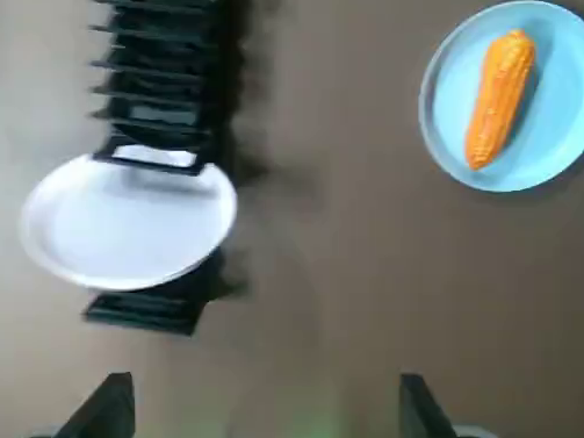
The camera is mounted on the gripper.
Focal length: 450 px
What horizontal-and-vertical displacement aligns the gripper with the corn?
1. left by 201 mm, down by 140 mm
2. right by 201 mm, down by 140 mm
3. right by 201 mm, up by 140 mm
4. left by 201 mm, up by 140 mm
-> 3
How far forward is the corn, measured from the fingertips along where the gripper points?
1. 571 mm
2. 287 mm
-> 2
